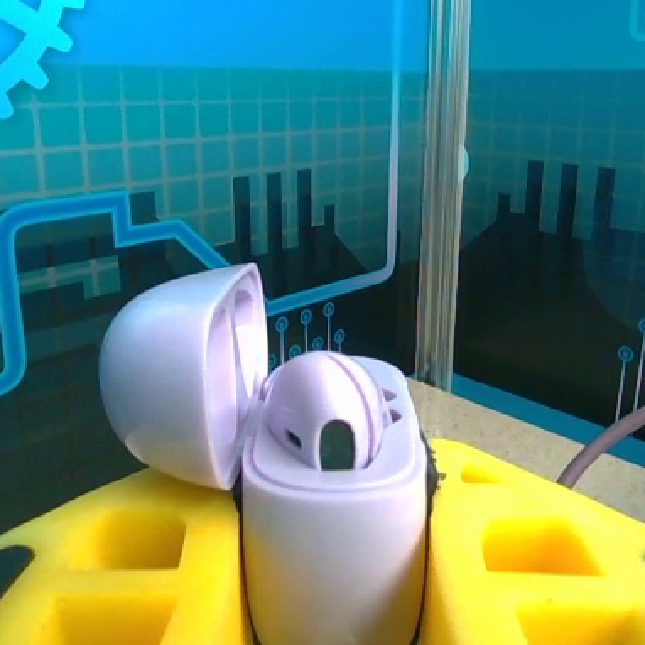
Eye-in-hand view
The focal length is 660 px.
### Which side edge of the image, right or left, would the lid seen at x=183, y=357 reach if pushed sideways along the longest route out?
right

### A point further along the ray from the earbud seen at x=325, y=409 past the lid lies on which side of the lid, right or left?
left

